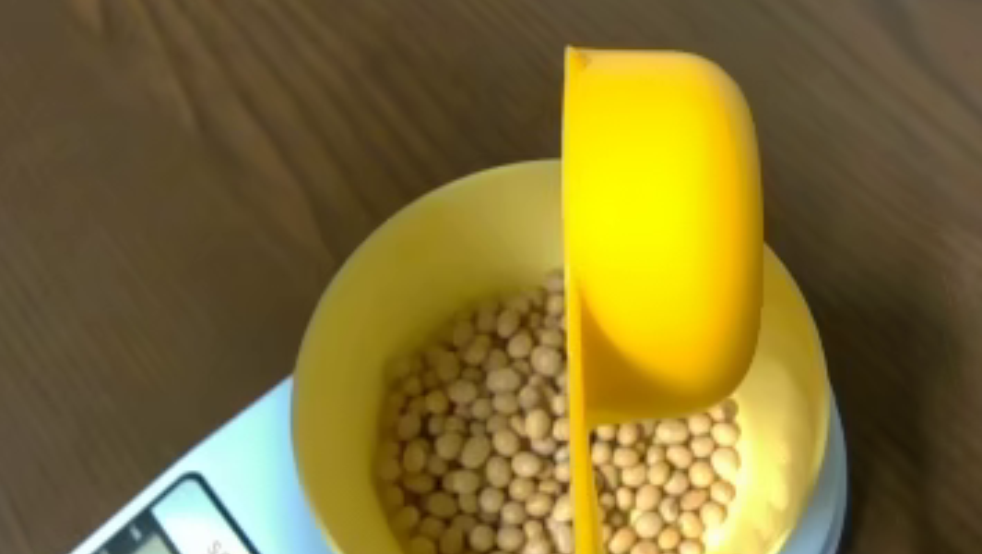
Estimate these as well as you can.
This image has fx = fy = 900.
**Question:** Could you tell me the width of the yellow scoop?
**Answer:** 30 millimeters.

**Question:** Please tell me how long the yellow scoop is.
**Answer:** 56 millimeters.

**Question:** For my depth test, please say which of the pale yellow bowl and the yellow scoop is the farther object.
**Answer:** The pale yellow bowl.

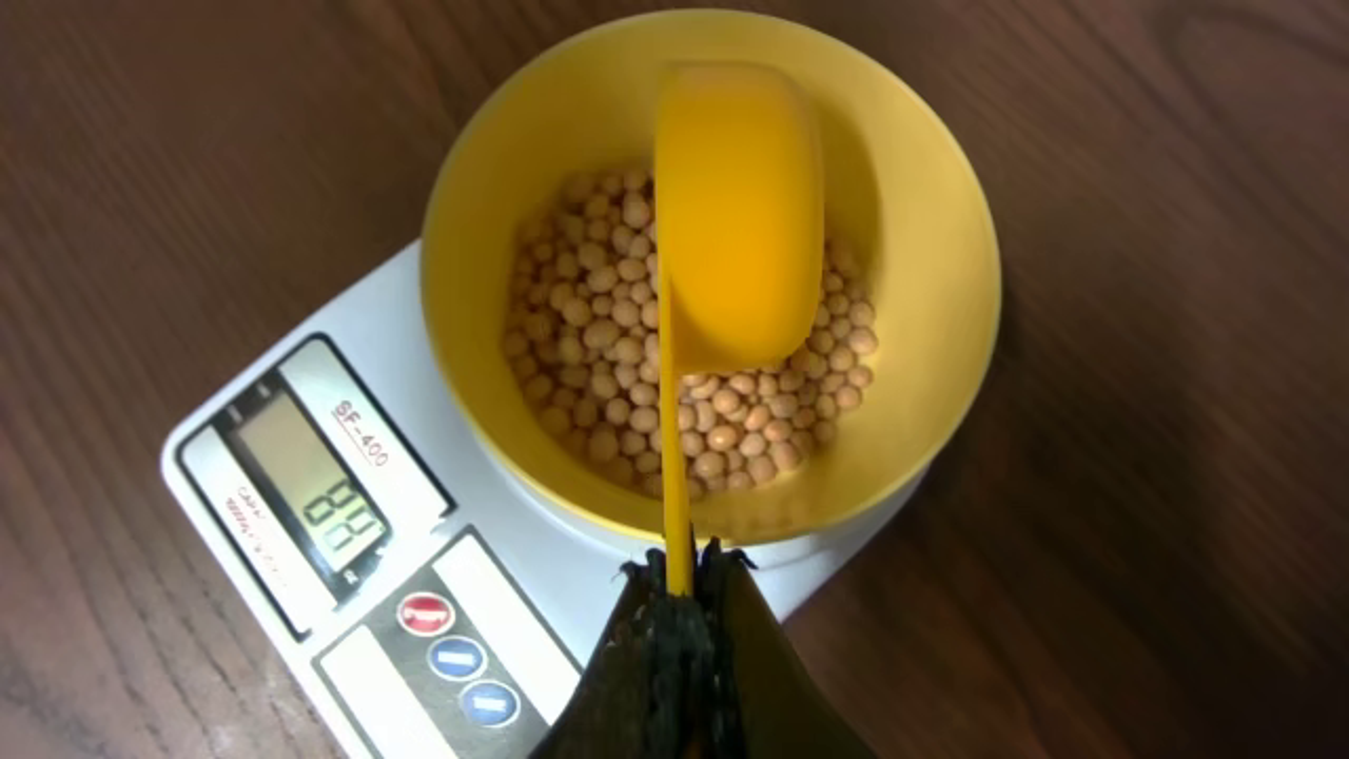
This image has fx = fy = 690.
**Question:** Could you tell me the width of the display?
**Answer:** 17 millimeters.

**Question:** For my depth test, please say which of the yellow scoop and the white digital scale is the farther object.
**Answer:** The white digital scale.

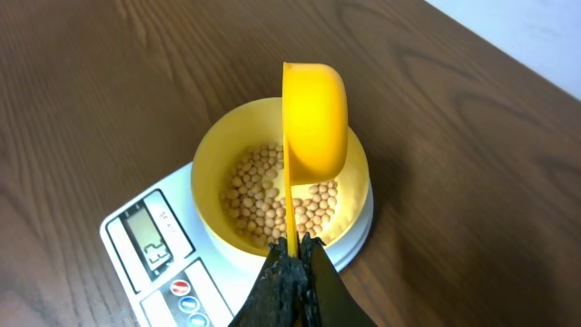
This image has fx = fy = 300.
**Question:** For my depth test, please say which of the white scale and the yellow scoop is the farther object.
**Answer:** The white scale.

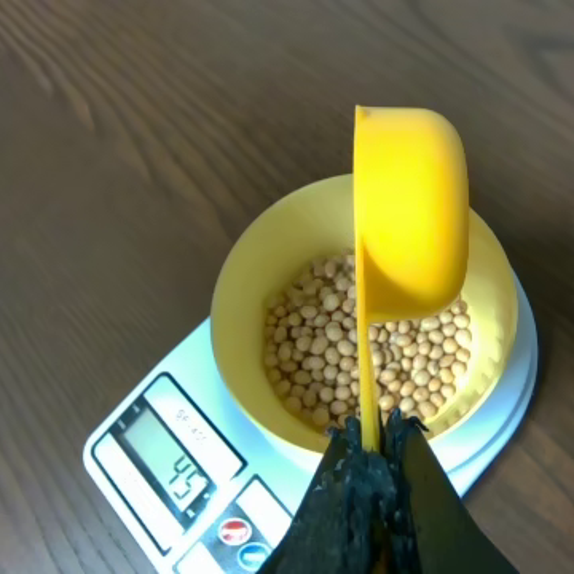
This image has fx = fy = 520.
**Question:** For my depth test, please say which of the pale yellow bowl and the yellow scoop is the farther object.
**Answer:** The pale yellow bowl.

